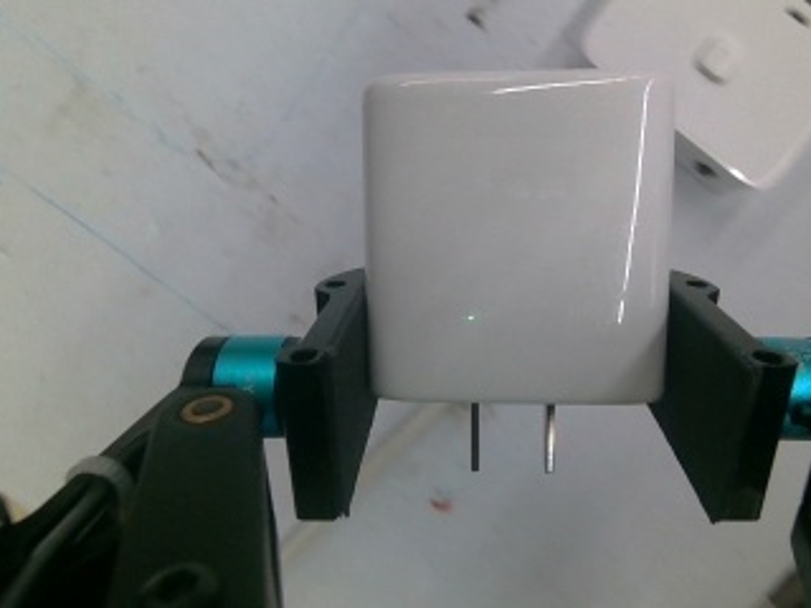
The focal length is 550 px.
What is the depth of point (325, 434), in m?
0.077
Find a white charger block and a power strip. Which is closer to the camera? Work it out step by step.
White charger block: pixel (518, 160), depth: about 8.9 cm
Power strip: pixel (769, 62), depth: about 18.9 cm
Comparison: 8.9 < 18.9
Answer: white charger block
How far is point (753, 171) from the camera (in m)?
0.194
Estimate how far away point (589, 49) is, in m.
0.191
